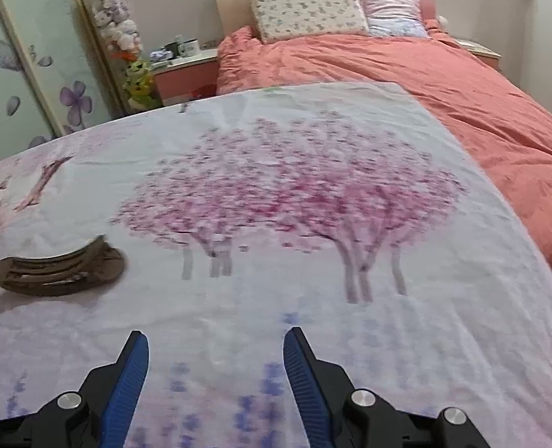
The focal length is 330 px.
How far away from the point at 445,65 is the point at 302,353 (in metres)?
1.675

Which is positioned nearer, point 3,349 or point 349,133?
point 3,349

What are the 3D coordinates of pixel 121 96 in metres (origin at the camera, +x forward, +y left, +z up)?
(2.019, 1.052, 0.940)

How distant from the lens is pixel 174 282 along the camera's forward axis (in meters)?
0.180

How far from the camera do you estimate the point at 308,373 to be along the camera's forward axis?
8.4 cm

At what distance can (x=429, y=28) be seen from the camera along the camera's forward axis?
5.722 ft

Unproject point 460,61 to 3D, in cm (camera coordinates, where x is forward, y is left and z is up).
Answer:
(135.8, -100.2, 85.9)

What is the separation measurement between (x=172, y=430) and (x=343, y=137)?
25.8 cm

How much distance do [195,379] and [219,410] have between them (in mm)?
20

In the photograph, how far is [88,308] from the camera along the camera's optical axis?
170mm

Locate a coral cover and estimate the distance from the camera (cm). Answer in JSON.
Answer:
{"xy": [455, 86], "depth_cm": 109.0}

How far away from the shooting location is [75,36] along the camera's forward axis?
4.990 feet

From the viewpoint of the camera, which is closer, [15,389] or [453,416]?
[453,416]

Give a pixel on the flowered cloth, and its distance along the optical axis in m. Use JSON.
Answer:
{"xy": [272, 176], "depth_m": 0.248}

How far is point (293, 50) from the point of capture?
4.872 ft

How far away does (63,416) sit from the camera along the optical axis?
52 mm

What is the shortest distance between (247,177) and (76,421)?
0.212m

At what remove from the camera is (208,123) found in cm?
33.1

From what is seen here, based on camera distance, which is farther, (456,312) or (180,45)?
(180,45)
